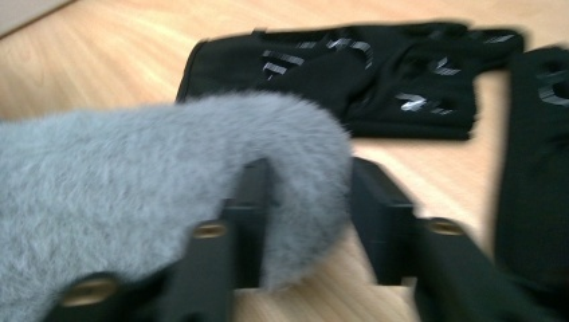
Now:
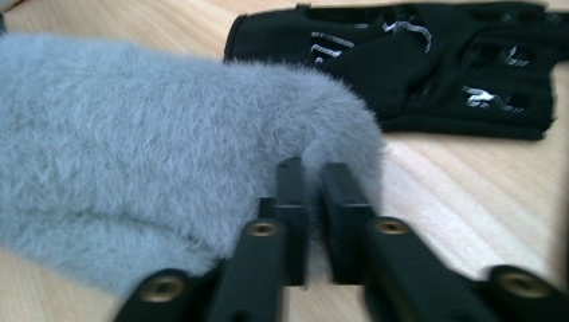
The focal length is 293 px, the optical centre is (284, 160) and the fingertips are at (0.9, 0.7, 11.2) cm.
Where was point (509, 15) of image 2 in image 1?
[438, 31]
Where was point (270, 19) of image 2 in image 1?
[227, 42]
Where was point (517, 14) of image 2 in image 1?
[444, 31]
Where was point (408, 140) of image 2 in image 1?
[353, 145]
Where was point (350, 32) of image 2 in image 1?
[299, 50]
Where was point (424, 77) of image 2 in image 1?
[364, 87]
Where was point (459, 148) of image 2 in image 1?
[399, 150]
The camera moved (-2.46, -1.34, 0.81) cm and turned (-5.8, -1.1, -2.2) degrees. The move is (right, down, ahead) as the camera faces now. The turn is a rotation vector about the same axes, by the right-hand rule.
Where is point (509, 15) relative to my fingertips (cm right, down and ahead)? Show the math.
In image 1: (438, 31)
Lens distortion: small
Without the rotation = (438, 31) rotated by (5.8, 1.1, 2.2) degrees = (459, -1)
Shift in x = 459 − 509 = -50 px
Pixels from centre = 459 − 284 = 175 px
Depth = (focal length × move right − pixels from centre × move ahead) / shift = (293 × (-2.46) − 175 × 0.81) / (-50) = (-720.78 − 141.75) / (-50) = -862.53 / (-50) = 17.3 cm
Right of the camera ≈ 13.5 cm
Down from the camera ≈ -8.7 cm
From the fingertips = (right, down, depth) − fingertips = (13.5, -8.7, 17.3) − (0.9, 0.7, 11.2) = (12.6, -9.4, 6.1) cm
Would closing now pinch that exact spot? no
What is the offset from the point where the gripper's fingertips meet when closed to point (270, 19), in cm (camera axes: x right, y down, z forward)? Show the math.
In image 1: (227, 42)
Lens distortion: small
Without the rotation = (227, 42) rotated by (5.8, 1.1, 2.2) degrees = (236, 4)
Shift in x = 236 − 270 = -34 px
Pixels from centre = 236 − 284 = -48 px
Depth = (focal length × move right − pixels from centre × move ahead) / shift = (293 × (-2.46) − (-48) × 0.81) / (-34) = (-720.78 − (-38.88)) / (-34) = -681.9 / (-34) = 20.1 cm
Right of the camera = (x − centre x) × depth / focal length = (270 − 284) × 20.1 / 293 = -1.0 cm
Down from the camera = (y − centre y) × depth / focal length = (19 − 160) × 20.1 / 293 = -9.7 cm
From the fingertips = (right, down, depth) − fingertips = (-1.0, -9.7, 20.1) − (0.9, 0.7, 11.2) = (-1.9, -10.4, 8.9) cm
Would closing now pinch that exact spot? no
